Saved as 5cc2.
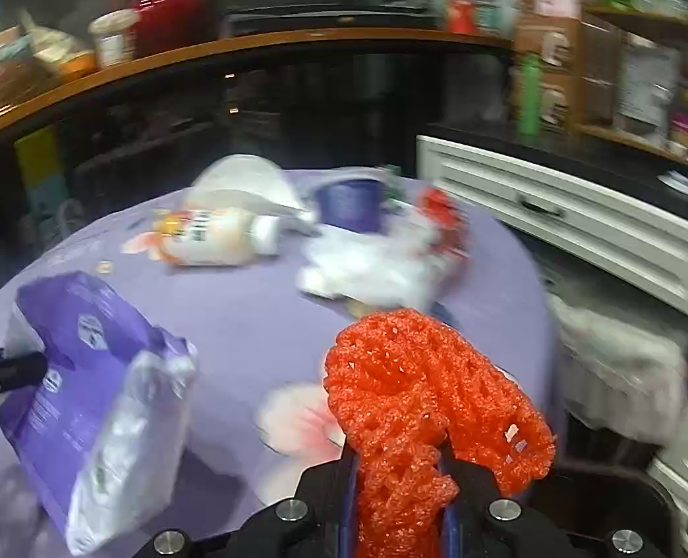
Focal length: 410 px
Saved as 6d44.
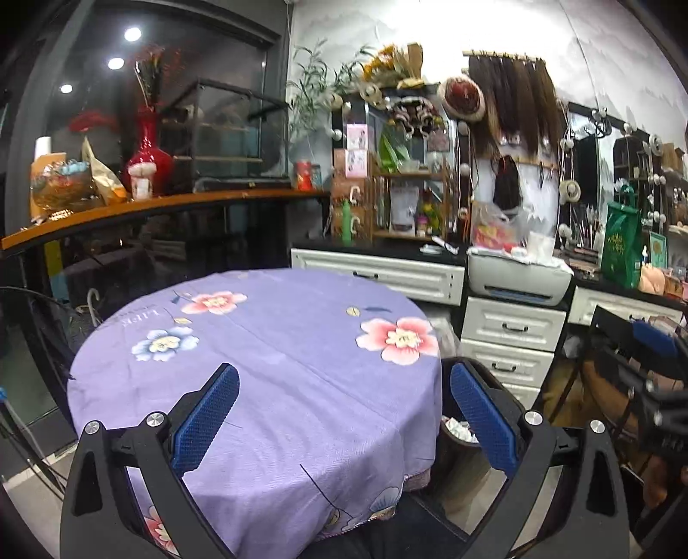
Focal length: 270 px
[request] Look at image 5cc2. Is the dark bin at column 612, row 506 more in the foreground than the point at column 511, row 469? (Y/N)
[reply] N
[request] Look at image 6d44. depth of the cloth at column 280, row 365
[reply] 0.369 m
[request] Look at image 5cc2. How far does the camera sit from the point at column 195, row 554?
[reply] 0.061 m
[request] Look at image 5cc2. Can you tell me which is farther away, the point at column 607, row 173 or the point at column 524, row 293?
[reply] the point at column 607, row 173
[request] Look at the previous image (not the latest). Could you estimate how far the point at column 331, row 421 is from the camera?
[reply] 0.230 m
